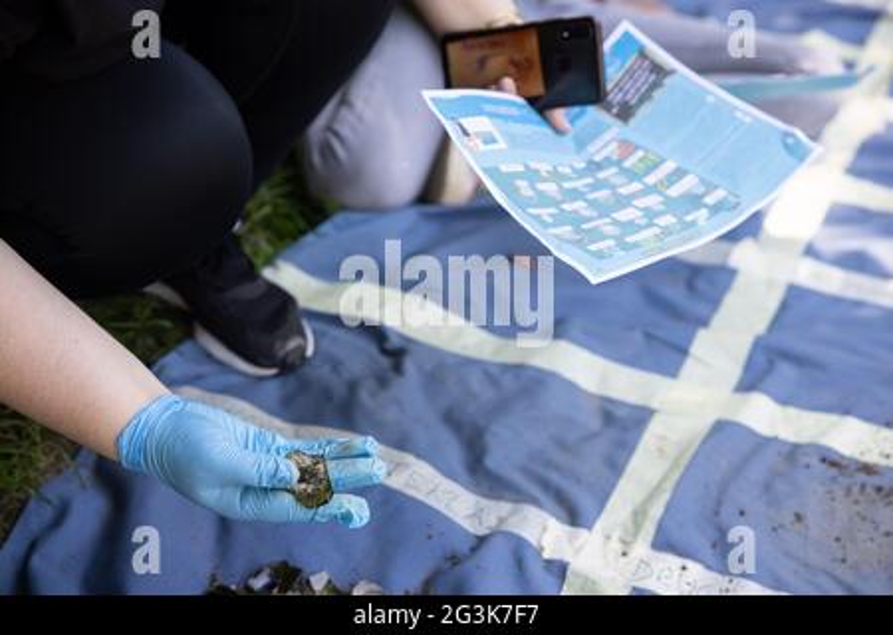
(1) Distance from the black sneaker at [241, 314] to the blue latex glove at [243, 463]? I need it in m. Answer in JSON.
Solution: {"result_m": 0.36}
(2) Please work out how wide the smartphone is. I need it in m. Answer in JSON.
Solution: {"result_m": 0.07}
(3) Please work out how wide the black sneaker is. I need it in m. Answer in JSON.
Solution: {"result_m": 0.08}
